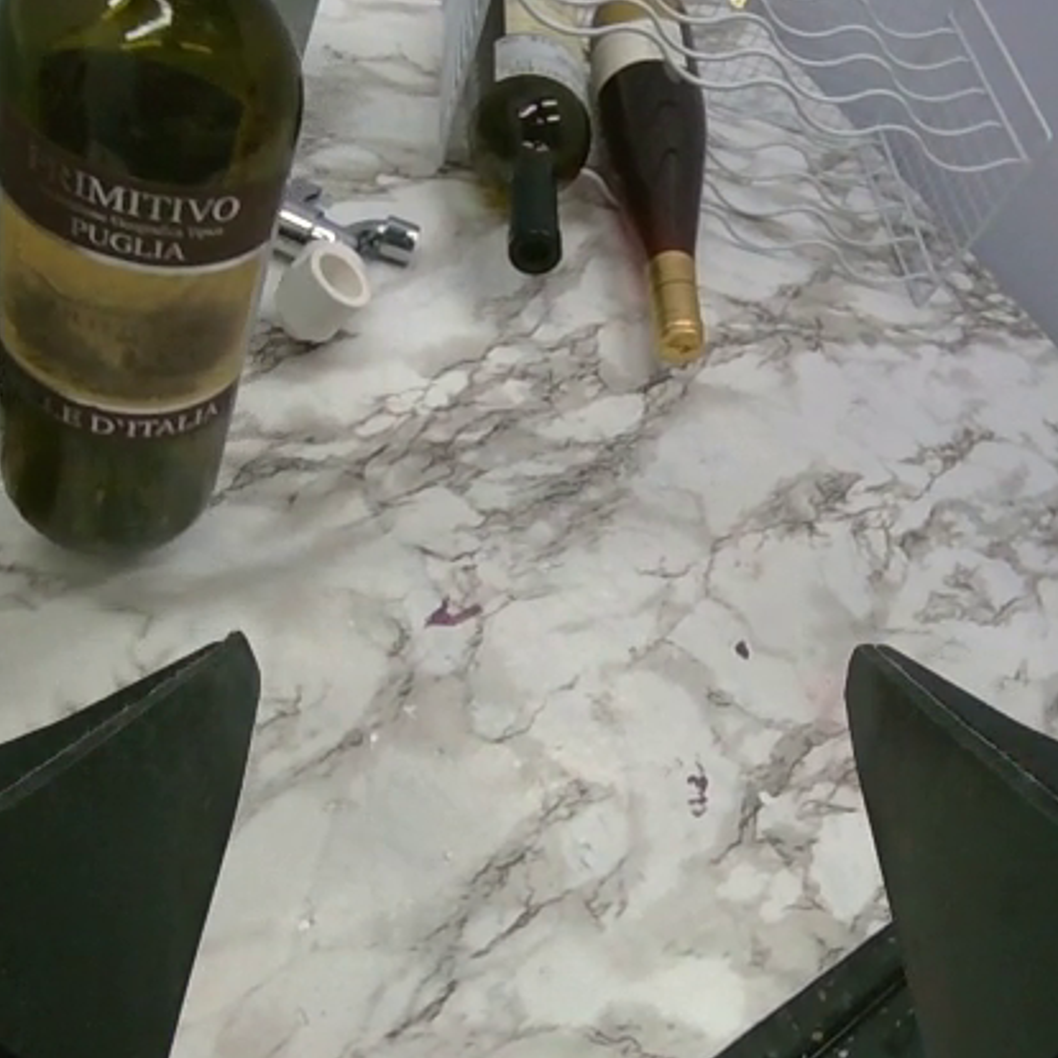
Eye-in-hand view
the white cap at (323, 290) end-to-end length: 5cm
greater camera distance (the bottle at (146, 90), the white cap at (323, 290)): The white cap
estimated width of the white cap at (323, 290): 3cm
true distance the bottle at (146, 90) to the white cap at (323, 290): 22cm
